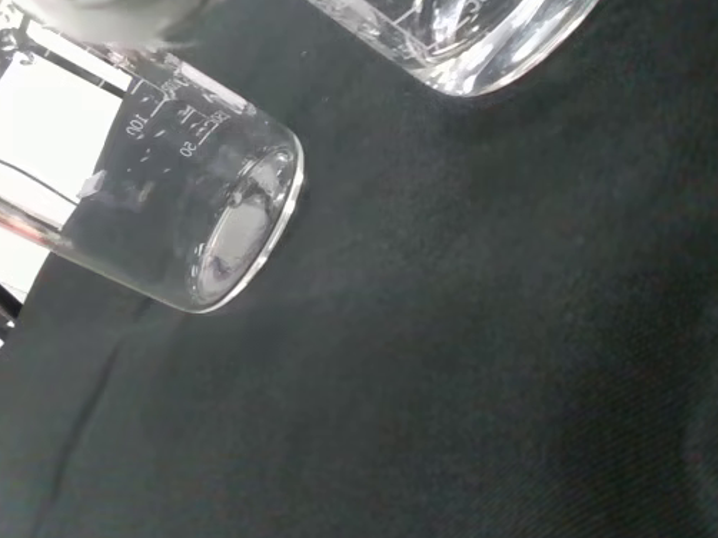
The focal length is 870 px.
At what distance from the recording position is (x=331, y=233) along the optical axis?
0.701 ft

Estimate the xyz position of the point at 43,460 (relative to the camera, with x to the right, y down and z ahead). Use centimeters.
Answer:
(-11.2, 6.8, 31.9)

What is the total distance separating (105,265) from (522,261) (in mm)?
132

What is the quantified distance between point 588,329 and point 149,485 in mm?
144

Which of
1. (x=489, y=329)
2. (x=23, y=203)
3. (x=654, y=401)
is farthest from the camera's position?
(x=23, y=203)

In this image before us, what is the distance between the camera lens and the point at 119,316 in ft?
1.085

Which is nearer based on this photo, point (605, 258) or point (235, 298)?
point (605, 258)

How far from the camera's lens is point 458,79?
17.9 cm

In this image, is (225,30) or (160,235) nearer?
(160,235)

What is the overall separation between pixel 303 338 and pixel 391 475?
5.6 centimetres

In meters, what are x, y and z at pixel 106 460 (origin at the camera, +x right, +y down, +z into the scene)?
(-0.075, 0.057, 0.265)

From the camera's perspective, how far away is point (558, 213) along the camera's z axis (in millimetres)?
144

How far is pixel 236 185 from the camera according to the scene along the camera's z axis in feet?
0.786

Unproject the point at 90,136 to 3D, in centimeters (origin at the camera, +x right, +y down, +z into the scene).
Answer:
(-6.7, -3.3, 22.1)

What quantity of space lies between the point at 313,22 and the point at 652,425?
0.232 m

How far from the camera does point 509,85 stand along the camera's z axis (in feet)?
0.578

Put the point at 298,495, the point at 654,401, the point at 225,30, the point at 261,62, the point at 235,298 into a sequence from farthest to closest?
the point at 225,30 → the point at 261,62 → the point at 235,298 → the point at 298,495 → the point at 654,401

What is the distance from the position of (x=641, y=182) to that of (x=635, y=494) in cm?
4.8

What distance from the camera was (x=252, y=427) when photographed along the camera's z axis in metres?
0.199

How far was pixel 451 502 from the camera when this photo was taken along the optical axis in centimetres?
13.3

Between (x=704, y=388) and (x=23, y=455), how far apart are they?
0.976 feet

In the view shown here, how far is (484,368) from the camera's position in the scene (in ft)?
0.462

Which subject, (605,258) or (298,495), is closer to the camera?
(605,258)
